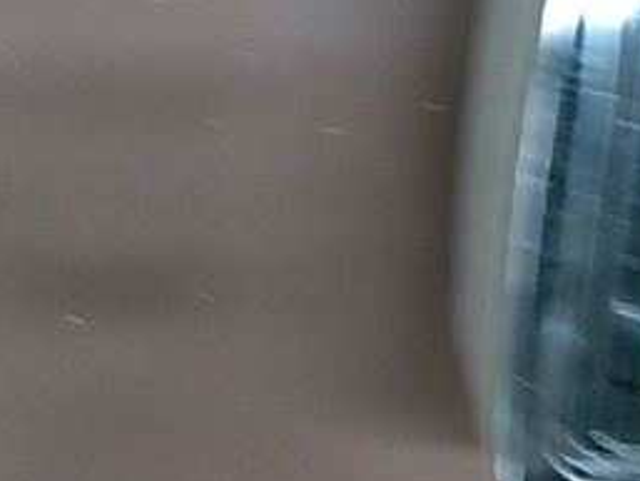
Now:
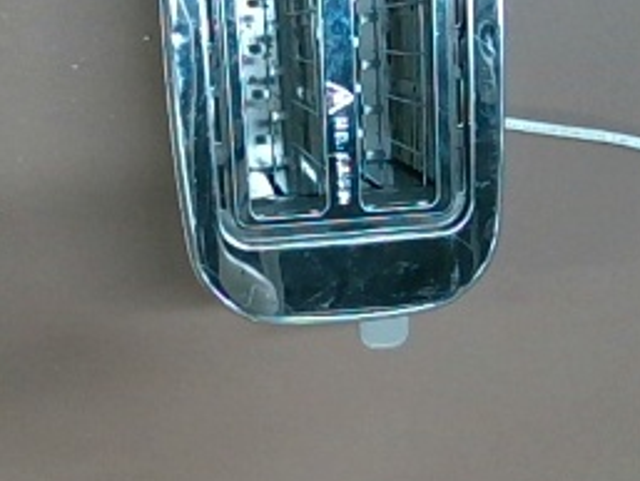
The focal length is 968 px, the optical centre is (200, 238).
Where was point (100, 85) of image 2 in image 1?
[364, 158]
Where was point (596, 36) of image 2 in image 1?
out of view
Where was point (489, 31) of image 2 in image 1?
out of view
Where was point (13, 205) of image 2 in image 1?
[231, 290]
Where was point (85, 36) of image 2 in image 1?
[355, 93]
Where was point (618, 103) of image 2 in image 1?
out of view
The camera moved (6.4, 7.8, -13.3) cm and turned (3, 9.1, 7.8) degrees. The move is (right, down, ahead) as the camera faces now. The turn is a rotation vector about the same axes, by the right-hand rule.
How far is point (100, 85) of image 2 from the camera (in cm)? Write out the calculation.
In image 1: (364, 158)
Lens distortion: small
Without the rotation = (364, 158) rotated by (-3, -9.1, -7.8) degrees = (200, 199)
Parallax in y = 199 - 85 = 114 px
Pixels from centre = 199 - 238 = -39 px
Depth = (focal length × move down - pixels from centre × move ahead) / parallax = (968 × 7.8 - (-39) × (-13.3)) / 114 = (7550.4 - 518.7) / 114 = 7031.7 / 114 = 61.7 cm
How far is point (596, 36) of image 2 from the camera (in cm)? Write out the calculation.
In image 1: out of view, so can't triangulate
Depth by eye ≈ 61.3 cm
